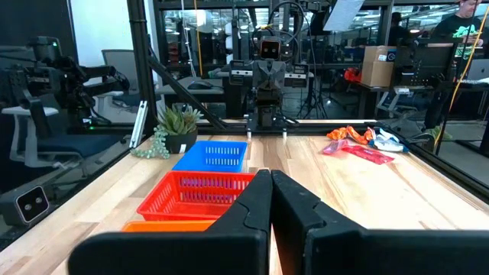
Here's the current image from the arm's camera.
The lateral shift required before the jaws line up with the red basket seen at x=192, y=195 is 4 in left.
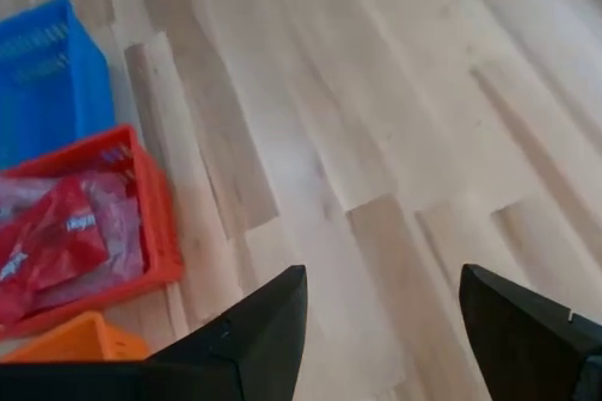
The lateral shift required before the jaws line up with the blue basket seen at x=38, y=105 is 12 in left.
